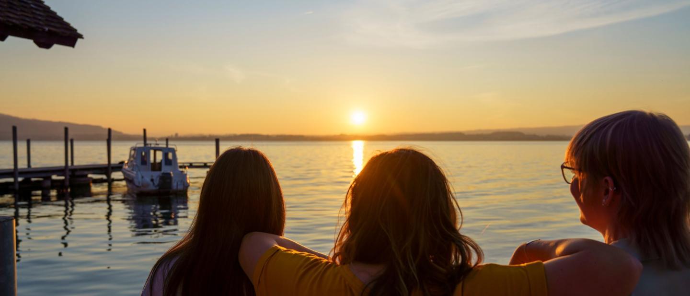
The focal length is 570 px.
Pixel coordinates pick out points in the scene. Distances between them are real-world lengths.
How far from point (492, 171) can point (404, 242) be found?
55.7m

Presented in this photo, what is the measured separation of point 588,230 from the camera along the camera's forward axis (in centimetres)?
1869

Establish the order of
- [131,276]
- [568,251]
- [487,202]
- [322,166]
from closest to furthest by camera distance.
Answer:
[568,251]
[131,276]
[487,202]
[322,166]

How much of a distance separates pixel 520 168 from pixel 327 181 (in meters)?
25.2

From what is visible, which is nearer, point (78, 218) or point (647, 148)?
point (647, 148)

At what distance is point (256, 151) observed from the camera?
2361mm

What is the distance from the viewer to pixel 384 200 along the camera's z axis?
1.67m

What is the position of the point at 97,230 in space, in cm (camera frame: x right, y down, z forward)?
(-863, 286, 1998)

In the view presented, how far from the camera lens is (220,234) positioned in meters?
2.23

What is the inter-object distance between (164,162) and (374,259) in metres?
33.9

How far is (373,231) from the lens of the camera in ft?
5.54

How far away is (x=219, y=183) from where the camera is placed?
227cm

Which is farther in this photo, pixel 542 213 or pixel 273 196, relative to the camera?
pixel 542 213

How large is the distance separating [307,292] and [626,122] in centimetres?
112

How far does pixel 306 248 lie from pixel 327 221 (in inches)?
793

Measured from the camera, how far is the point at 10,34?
21.9 feet

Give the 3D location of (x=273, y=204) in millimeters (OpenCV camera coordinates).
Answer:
(-285, 225, 2283)

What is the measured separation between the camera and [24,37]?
6.78 metres

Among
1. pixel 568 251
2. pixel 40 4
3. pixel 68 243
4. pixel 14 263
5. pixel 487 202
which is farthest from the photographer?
pixel 487 202

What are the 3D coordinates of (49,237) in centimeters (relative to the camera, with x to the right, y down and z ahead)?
(-932, 282, 1806)

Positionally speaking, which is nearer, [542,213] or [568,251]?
[568,251]

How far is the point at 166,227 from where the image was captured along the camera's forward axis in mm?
20953

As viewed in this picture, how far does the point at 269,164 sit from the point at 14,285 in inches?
107
